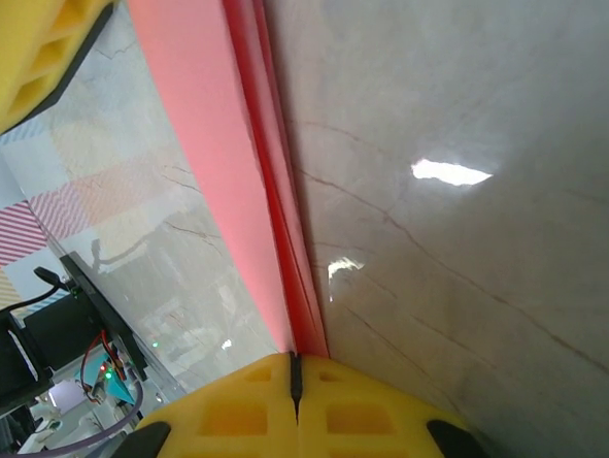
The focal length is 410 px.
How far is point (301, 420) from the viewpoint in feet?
0.206

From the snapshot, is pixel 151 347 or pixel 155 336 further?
pixel 151 347

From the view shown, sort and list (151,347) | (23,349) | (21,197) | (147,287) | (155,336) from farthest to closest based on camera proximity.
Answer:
(21,197), (23,349), (151,347), (155,336), (147,287)

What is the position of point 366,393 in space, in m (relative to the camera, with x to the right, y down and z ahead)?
(0.011, 0.029, 0.071)

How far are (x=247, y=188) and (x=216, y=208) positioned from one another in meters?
0.017

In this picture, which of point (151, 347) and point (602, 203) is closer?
point (602, 203)

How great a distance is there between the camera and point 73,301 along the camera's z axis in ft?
1.308

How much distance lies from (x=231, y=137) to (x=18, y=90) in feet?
0.140

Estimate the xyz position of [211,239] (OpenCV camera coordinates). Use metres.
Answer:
(-0.024, 0.003, 0.106)

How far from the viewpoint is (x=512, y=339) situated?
0.161ft

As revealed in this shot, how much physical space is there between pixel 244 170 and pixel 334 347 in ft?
0.132

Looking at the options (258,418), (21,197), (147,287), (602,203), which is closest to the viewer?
(602,203)

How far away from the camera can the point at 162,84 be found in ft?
0.260

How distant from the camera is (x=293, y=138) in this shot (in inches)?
2.44

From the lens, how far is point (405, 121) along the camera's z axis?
46 mm

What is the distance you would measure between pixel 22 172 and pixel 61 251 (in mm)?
118

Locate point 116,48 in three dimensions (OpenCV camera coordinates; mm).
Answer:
(-45, -43, 94)

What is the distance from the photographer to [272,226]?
0.071m

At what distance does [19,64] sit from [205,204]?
0.149ft

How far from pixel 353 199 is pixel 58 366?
42.6cm

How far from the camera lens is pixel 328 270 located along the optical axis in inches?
2.84

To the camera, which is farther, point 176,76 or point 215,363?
point 215,363

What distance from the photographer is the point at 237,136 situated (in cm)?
6.7
